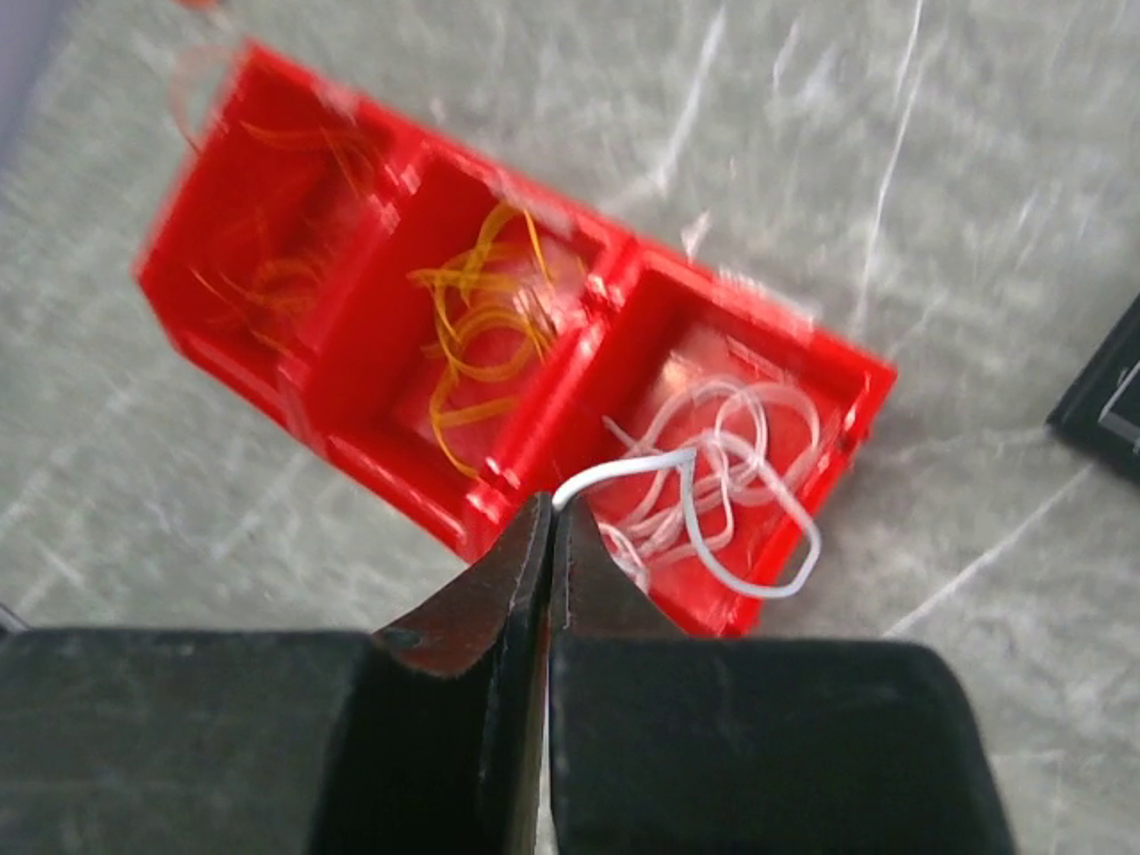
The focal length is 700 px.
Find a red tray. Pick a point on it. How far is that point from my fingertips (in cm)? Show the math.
Where the fingertips would meet: pixel (559, 511), depth: about 14.9 cm
Red tray: pixel (374, 205), depth: about 33.4 cm
Ahead = object depth - fingertip depth = 33.4 - 14.9 = 18.5 cm
Right of the fingertips: about -9.5 cm
Down from the fingertips: about -12.3 cm
Total distance = sqrt(ahead^2 + right^2 + down^2) = sqrt(18.5^2 + (-9.5)^2 + (-12.3)^2) = 24.2 cm
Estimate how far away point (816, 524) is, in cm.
34.6
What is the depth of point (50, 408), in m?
0.49
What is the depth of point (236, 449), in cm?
44.5
